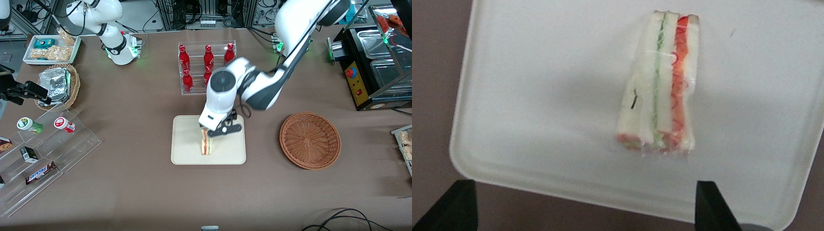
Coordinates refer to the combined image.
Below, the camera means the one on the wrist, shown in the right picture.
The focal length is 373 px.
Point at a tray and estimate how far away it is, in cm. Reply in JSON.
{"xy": [548, 23], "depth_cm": 37.3}
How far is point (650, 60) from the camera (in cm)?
38.0
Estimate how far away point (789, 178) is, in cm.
40.4
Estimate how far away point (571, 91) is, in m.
0.384
